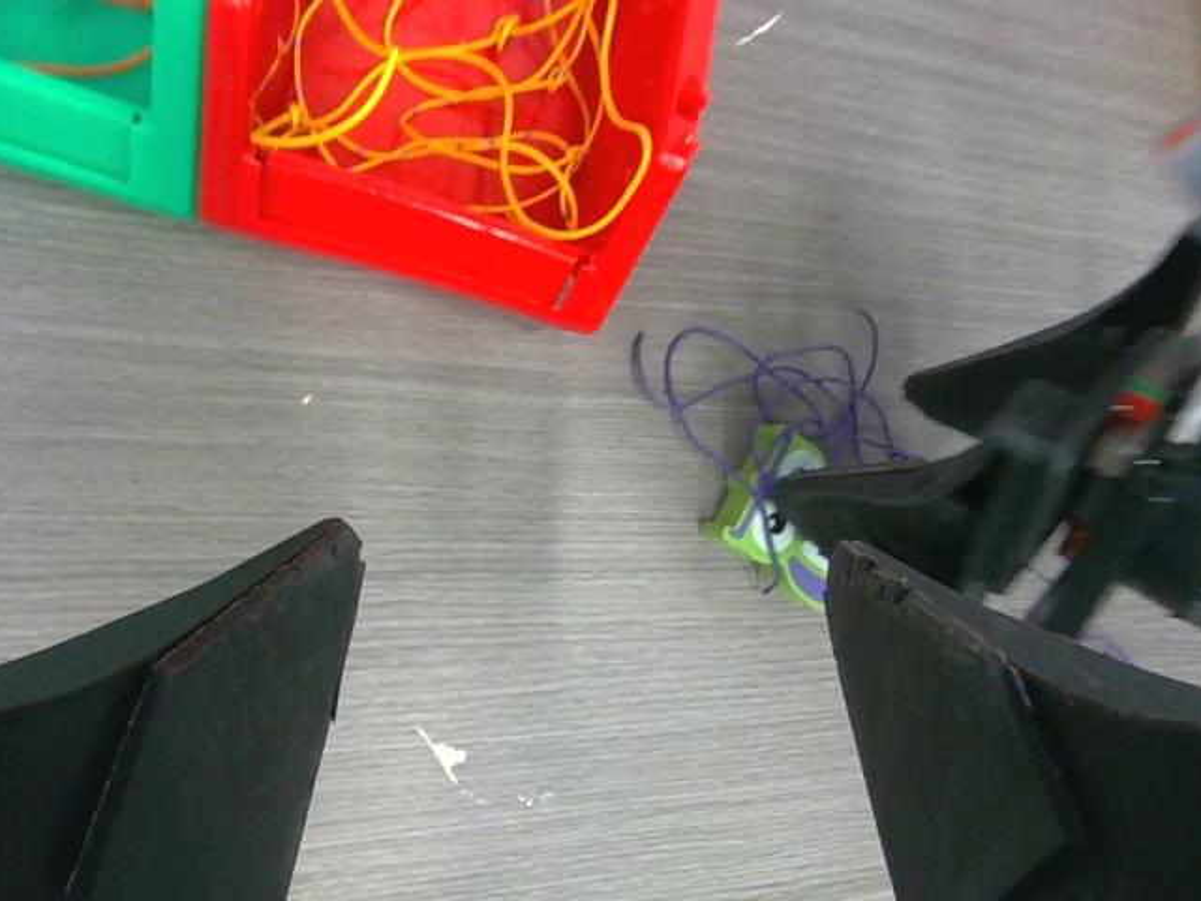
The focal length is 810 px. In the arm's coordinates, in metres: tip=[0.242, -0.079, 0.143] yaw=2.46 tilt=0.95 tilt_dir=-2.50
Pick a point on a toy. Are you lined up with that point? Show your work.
Toy: at (760, 511)
Going straight down, the gripper lands at: (469, 520)
Gap right in the image: about 0.101 m
Gap up in the image: about 0.002 m
Image right, in the arm's axes = (cos(yaw), sin(yaw)) = (cos(2.46), sin(2.46)) = (-0.777, 0.630)
Image up, in the arm's axes = (-sin(yaw), cos(yaw)) = (-0.630, -0.777)
Move = gap right * image right + gap up * image up = 0.101 * (-0.777, 0.630) + 0.002 * (-0.630, -0.777) = (-0.080, 0.062) m
New position = tip + move = (0.242, -0.079) + (-0.080, 0.062) = (0.162, -0.017) m
Distance to move = sqrt((-0.080)^2 + 0.062^2) = 0.101 m
Lined up (within 0.02 m)? 0.101 >= 0.02, so no
